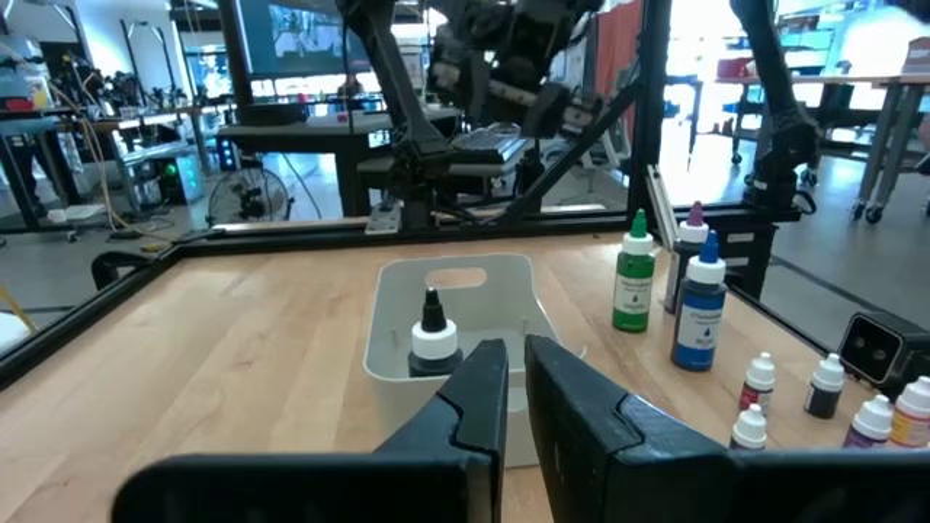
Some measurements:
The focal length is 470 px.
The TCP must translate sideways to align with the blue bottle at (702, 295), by 18.0cm right.
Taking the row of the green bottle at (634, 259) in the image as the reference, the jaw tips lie below it.
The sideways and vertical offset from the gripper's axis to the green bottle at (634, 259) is 14.6cm right and 9.0cm down.
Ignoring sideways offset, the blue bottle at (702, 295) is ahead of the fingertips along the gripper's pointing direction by 25.6cm.
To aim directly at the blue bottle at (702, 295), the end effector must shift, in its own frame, down.
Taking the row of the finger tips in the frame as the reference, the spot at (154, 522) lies below it.
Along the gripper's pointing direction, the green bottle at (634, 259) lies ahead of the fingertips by 32.6cm.
